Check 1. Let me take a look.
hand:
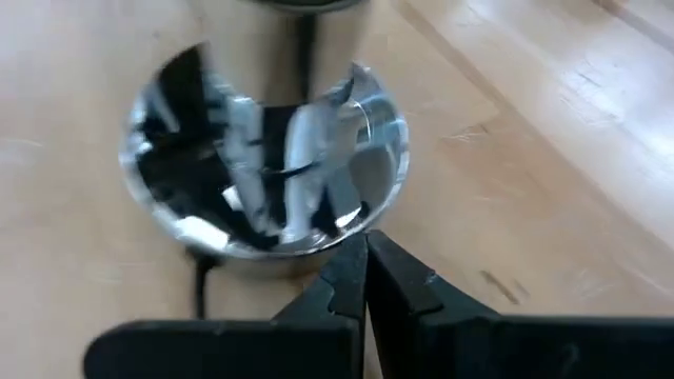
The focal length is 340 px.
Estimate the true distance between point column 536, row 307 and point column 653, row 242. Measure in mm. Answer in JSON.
{"value_mm": 52}
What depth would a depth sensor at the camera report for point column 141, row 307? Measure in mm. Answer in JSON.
{"value_mm": 112}
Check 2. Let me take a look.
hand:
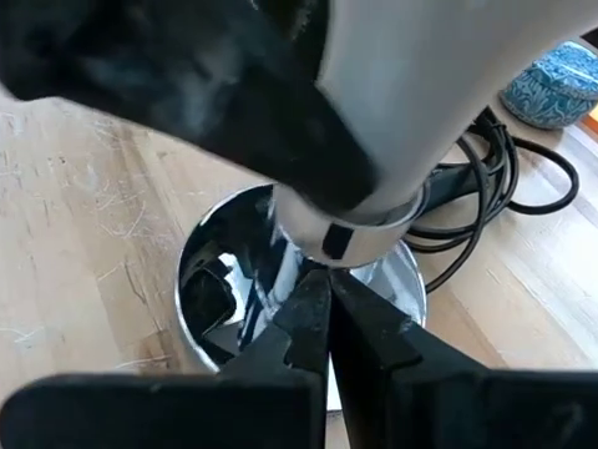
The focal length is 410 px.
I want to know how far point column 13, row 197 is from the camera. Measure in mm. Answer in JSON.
{"value_mm": 174}
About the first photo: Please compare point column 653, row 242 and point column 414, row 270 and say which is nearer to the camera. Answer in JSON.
{"value": "point column 414, row 270"}
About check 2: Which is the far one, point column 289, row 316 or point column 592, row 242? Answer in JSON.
{"value": "point column 592, row 242"}
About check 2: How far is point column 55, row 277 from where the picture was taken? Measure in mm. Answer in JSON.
{"value_mm": 157}
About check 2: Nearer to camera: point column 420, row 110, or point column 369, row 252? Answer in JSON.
{"value": "point column 420, row 110"}
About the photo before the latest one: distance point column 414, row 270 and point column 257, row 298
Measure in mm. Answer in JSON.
{"value_mm": 61}
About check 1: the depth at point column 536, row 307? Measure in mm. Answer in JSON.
{"value_mm": 107}
